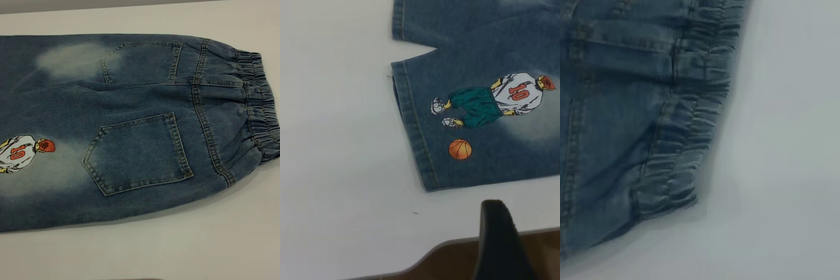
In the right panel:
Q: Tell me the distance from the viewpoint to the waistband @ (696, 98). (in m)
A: 0.524 meters
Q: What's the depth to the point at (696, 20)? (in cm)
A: 55.6 centimeters
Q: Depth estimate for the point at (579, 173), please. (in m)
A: 0.498 meters
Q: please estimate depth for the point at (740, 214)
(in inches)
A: 18.4 inches
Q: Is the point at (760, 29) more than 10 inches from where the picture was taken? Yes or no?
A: yes
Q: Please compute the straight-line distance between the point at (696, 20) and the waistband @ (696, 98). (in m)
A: 0.069 meters
